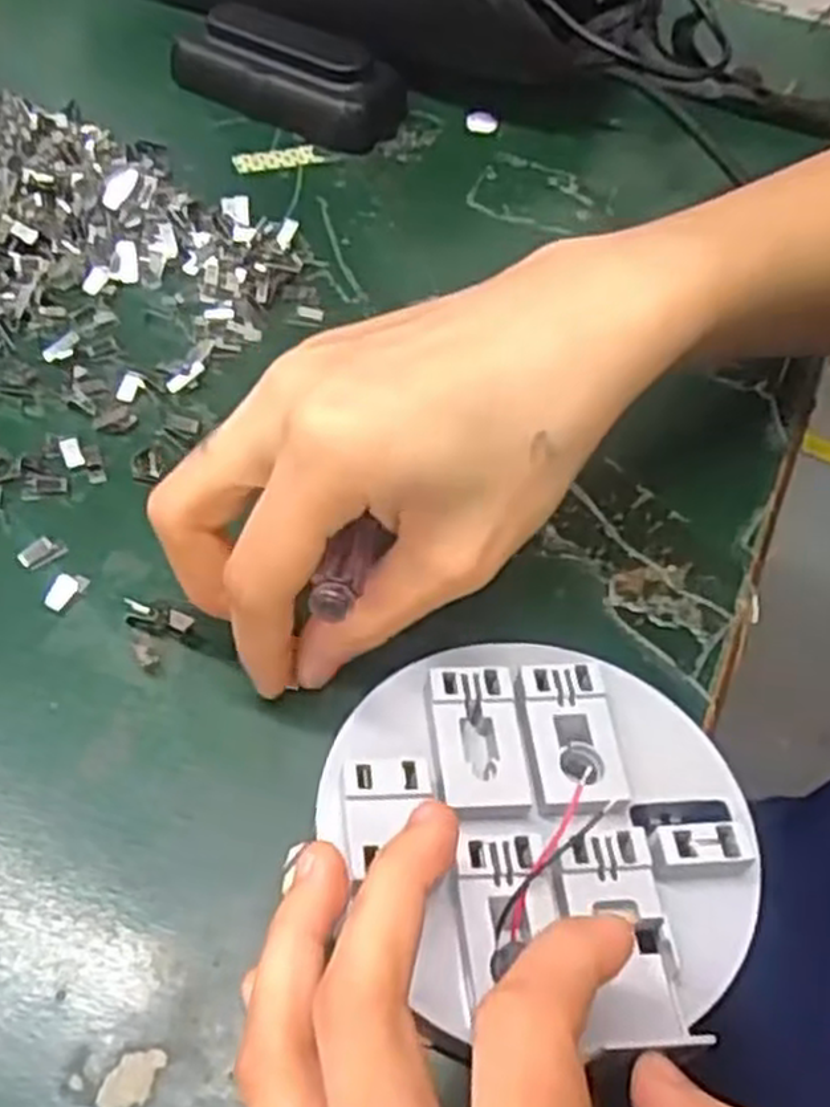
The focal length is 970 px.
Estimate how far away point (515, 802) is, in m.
0.223
